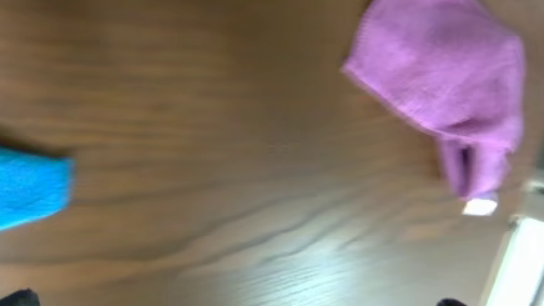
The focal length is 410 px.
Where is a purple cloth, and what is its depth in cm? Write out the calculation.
Position in the image: (438, 58)
Opposite edges: (406, 119), (506, 28)
Apparent size = √((506 − 406)² + (119 − 28)²) = 135 px
Actual size ≈ 9.8 cm
Distance = focal length × actual size / apparent size = 410 × 9.8 / 135 = 29.8 cm
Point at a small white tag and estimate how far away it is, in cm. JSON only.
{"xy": [479, 206], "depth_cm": 40.9}
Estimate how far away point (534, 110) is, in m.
0.461
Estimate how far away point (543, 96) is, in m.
0.463
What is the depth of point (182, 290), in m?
0.250
